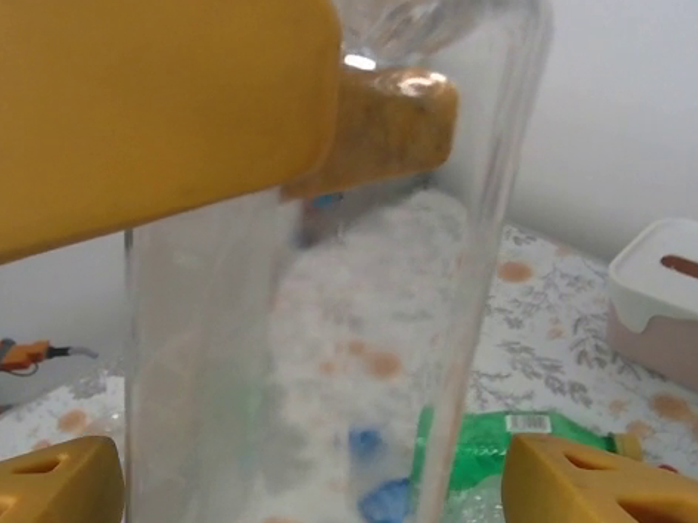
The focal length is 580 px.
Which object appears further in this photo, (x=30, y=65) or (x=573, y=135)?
(x=573, y=135)

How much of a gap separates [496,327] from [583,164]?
0.225 meters

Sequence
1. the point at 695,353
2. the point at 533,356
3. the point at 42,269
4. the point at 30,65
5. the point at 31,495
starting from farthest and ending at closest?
the point at 42,269
the point at 533,356
the point at 695,353
the point at 31,495
the point at 30,65

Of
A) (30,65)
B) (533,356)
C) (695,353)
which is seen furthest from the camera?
(533,356)

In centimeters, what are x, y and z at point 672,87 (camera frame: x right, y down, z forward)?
(30.4, -16.4, 56.4)

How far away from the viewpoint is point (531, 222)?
2.634 feet

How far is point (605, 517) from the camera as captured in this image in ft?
0.225

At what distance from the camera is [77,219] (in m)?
0.044

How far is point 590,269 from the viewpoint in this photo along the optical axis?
674 millimetres

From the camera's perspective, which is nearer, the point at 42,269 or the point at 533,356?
the point at 533,356

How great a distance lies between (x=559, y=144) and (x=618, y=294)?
0.247m

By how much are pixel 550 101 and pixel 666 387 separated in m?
0.339

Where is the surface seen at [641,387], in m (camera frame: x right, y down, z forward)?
(0.259, 0.112, 0.535)

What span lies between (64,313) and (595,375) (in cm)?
59.9

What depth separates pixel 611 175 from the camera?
0.666 m

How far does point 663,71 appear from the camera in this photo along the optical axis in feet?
1.851

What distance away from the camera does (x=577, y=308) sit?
2.059 feet

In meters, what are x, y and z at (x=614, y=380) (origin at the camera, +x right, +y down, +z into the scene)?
(0.240, 0.108, 0.545)

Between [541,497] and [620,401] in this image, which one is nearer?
[541,497]

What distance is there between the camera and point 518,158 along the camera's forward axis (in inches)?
27.94

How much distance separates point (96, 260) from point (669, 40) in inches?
25.69

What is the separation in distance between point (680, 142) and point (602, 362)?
22.7 centimetres

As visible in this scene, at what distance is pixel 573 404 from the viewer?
53.1 cm
